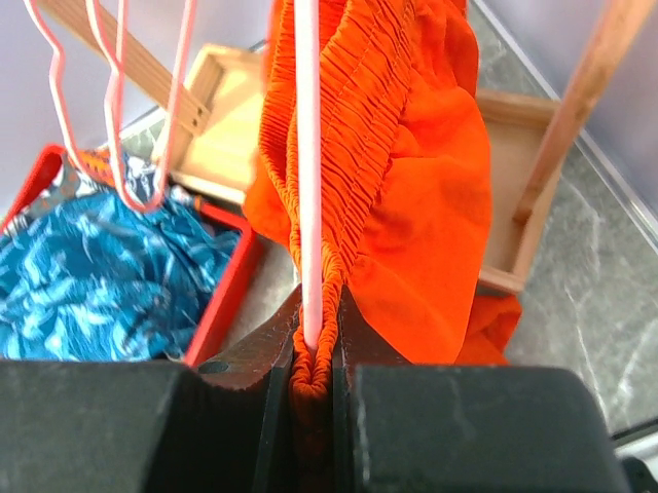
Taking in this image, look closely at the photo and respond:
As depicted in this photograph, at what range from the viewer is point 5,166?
69.7cm

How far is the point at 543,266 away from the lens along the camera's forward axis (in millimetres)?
491

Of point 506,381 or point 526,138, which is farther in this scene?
point 526,138

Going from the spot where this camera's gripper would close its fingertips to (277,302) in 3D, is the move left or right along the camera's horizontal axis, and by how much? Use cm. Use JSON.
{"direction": "left", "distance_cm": 8.0}

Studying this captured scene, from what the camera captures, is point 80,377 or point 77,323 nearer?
point 80,377

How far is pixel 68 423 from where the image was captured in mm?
31

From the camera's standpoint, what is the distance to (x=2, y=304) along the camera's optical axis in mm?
553

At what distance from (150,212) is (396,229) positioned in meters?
0.49

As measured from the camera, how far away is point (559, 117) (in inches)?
11.38

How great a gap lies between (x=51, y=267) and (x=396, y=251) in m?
0.53

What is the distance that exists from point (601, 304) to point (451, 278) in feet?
1.18

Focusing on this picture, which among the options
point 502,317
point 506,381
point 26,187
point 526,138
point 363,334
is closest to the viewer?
point 506,381

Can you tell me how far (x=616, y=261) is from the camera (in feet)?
1.54

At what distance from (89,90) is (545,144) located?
68.0 centimetres

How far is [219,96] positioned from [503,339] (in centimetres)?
57.8

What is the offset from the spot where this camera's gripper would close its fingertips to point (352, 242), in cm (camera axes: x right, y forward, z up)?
(1.1, 0.9, 1.9)

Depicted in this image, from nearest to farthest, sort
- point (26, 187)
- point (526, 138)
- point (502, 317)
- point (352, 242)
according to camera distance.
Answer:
point (352, 242)
point (502, 317)
point (526, 138)
point (26, 187)

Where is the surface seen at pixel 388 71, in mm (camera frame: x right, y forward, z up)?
(22, 170, 73)

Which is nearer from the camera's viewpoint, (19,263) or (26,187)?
(19,263)

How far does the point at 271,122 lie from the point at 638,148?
491 mm

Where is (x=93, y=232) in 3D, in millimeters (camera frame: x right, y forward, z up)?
(-346, 568, 17)

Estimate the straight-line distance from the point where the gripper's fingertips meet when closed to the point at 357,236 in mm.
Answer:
28

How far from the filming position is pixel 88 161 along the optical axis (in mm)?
623

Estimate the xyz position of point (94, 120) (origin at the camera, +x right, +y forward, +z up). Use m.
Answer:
(-0.427, 0.703, 0.218)

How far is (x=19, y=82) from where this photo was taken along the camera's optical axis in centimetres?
58.6

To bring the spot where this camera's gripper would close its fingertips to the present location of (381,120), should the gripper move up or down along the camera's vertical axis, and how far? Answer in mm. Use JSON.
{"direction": "up", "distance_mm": 70}

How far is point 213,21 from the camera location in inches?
25.23
